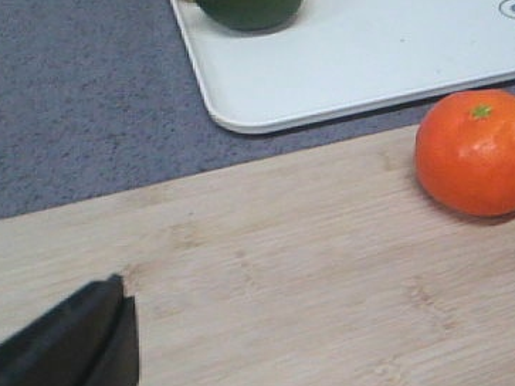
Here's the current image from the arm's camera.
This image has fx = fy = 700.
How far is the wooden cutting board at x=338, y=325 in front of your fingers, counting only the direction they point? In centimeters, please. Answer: 17.8 centimeters.
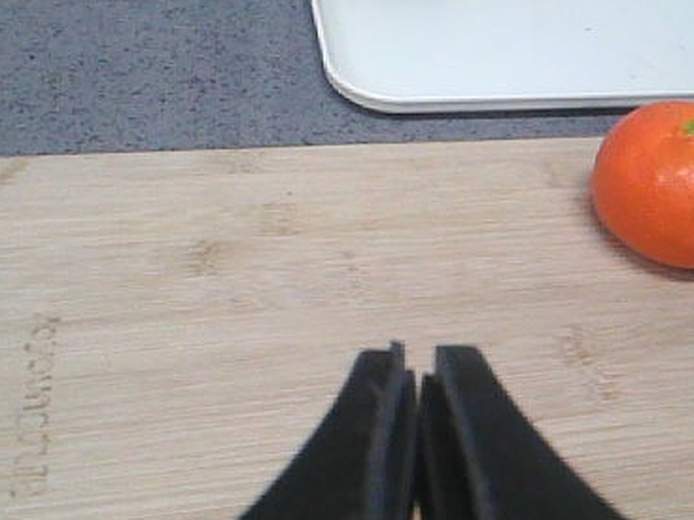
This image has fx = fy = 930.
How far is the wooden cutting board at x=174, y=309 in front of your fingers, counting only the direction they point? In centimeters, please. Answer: 19.4 centimeters.
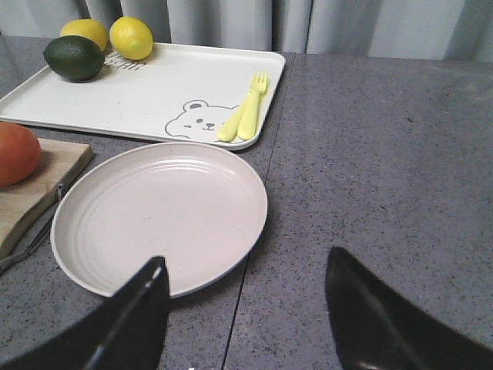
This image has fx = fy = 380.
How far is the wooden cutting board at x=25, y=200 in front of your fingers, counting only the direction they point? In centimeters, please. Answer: 25.1 centimeters.
